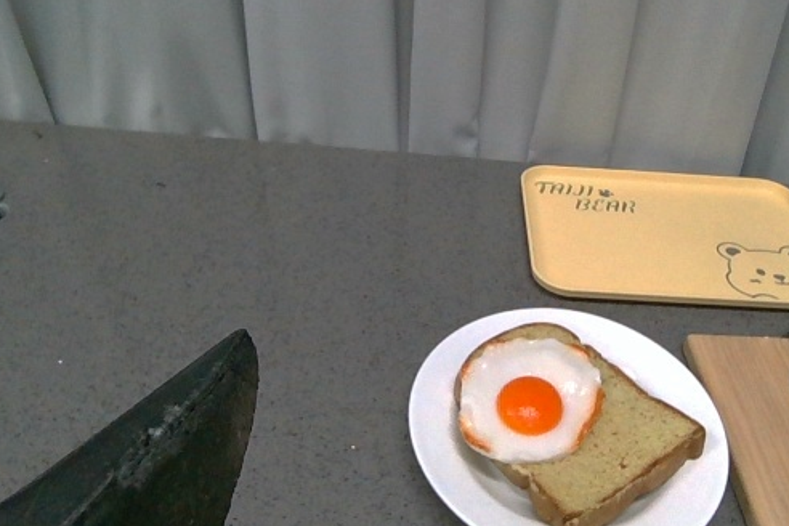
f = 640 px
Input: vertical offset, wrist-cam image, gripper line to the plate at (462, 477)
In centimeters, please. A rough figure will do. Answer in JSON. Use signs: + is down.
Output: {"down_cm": 24}
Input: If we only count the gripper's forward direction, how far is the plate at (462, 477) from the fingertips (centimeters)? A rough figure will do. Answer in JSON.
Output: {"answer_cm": 17}
